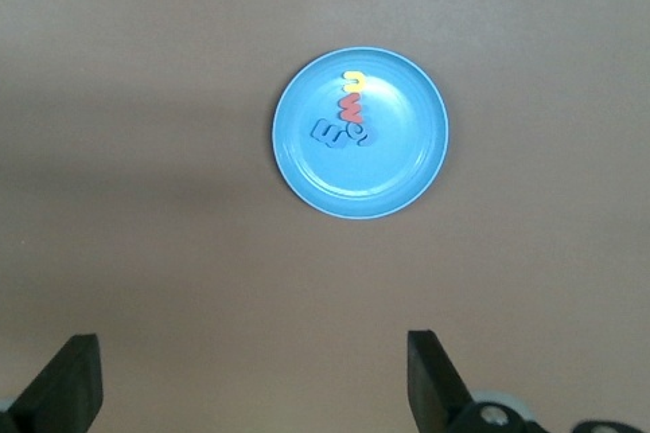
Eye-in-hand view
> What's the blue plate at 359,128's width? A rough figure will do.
20 cm
